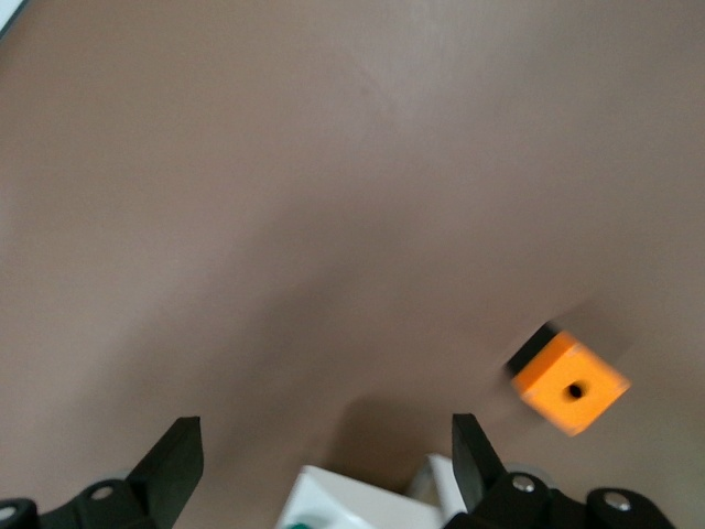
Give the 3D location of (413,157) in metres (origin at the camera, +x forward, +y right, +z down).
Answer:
(0.429, 0.059, -0.110)

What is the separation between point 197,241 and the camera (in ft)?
1.494

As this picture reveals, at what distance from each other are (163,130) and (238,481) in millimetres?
424

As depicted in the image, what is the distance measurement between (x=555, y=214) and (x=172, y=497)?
0.429 m

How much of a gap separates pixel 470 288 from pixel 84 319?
1.426ft

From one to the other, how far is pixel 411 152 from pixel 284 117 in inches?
5.14

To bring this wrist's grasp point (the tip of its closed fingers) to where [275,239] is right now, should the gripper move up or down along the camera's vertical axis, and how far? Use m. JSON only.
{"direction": "up", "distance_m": 0.088}

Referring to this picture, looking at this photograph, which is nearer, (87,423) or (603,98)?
(603,98)

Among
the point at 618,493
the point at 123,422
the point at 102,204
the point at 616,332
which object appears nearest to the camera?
the point at 618,493

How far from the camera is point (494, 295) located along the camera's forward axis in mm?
466

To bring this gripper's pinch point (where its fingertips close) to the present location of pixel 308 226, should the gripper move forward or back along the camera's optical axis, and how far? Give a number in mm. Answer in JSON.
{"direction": "forward", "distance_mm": 286}

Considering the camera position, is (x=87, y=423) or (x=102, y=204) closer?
(x=102, y=204)

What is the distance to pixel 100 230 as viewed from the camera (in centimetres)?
45.3

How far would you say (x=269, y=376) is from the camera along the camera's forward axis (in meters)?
0.496

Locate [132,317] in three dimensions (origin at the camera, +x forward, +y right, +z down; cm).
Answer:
(47.9, -25.1, 5.8)

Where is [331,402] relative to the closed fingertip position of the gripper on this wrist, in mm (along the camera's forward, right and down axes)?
(340, -18, 102)

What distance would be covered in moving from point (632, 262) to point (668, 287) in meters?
0.051

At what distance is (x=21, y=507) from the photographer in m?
0.097

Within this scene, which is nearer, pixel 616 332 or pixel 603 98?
pixel 603 98

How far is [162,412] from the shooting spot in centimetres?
51.0

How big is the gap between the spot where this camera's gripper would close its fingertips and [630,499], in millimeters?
101

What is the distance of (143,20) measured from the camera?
1.308 feet

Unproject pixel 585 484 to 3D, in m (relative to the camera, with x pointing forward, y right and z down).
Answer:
(0.528, 0.288, 0.273)

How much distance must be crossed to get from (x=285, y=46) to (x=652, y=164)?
0.383m

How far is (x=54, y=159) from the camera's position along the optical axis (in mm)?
434

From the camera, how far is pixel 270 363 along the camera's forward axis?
492 mm

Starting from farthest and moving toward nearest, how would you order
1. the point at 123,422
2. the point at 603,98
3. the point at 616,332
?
the point at 123,422
the point at 616,332
the point at 603,98
